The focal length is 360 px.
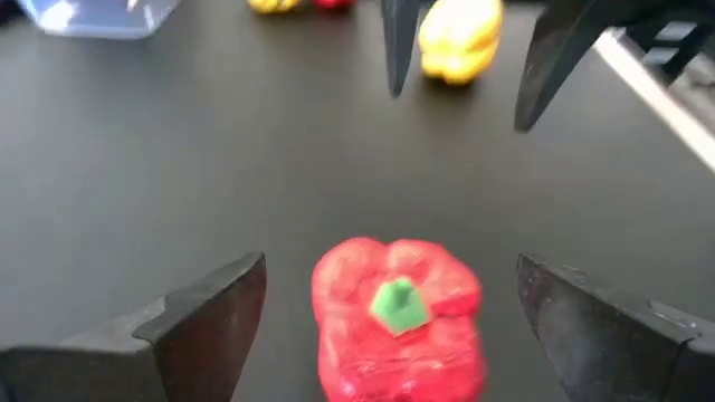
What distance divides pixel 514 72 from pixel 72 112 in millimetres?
430

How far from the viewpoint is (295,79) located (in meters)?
0.36

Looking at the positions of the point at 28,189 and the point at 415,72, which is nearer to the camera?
the point at 28,189

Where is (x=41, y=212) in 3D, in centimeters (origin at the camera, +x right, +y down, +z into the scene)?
(-20.9, 0.6, 23.4)

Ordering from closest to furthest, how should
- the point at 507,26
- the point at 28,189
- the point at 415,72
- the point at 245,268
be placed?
the point at 245,268
the point at 28,189
the point at 415,72
the point at 507,26

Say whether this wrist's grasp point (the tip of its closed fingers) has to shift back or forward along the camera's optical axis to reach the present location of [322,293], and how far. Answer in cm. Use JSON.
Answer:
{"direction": "forward", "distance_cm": 3.9}

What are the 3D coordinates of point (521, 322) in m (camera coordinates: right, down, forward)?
(0.093, 0.068, 0.208)

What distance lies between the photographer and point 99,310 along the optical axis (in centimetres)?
19.5

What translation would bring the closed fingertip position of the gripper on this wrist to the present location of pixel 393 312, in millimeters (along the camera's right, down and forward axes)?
(2, 21, 24)

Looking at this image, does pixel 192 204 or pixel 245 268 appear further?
pixel 192 204

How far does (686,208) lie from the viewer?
27.6 centimetres

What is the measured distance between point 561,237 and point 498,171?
70mm

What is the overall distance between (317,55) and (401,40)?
240mm

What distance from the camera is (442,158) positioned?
29.6 cm

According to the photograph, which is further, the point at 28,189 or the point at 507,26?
the point at 507,26

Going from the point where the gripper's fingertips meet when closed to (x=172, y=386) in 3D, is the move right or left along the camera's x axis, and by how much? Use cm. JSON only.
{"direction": "left", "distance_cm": 4.3}

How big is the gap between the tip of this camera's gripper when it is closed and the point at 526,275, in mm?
37

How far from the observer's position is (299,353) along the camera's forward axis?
0.618 ft

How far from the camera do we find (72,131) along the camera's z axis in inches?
11.29

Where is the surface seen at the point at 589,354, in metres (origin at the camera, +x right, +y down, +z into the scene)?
(0.049, 0.032, 0.077)

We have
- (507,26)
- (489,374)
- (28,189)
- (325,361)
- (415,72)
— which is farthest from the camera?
(507,26)

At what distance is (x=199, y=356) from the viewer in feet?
0.23

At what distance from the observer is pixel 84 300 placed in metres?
0.20

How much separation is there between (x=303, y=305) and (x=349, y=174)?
109 mm

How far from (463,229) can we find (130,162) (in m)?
0.25

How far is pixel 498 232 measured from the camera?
249mm

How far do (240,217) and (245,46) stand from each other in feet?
0.79
